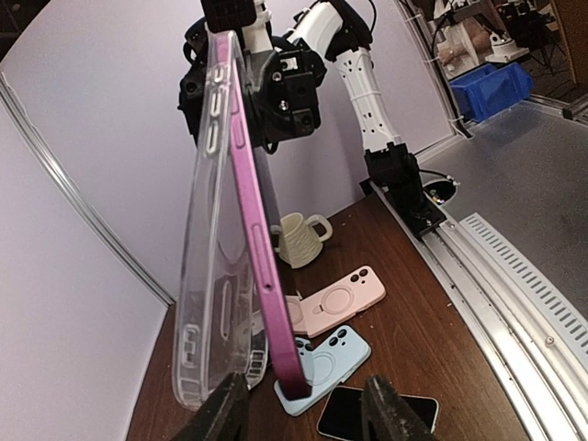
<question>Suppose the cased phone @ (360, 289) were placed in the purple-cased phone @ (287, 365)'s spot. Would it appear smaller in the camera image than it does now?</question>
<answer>No.</answer>
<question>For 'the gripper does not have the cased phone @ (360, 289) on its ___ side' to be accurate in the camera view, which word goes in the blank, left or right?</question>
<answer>Left.</answer>
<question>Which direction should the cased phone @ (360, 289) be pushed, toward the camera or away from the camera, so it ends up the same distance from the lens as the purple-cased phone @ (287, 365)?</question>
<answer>Toward the camera.</answer>
